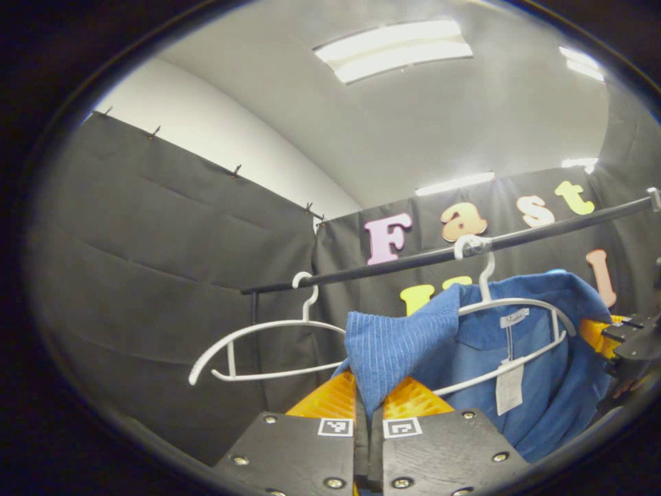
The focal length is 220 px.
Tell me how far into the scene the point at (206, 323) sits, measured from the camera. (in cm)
around 80 cm
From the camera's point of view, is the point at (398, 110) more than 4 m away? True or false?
false
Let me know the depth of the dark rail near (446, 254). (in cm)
around 26 cm
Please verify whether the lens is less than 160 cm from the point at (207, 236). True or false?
true
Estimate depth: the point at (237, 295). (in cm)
around 97 cm
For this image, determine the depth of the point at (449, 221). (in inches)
around 42 in
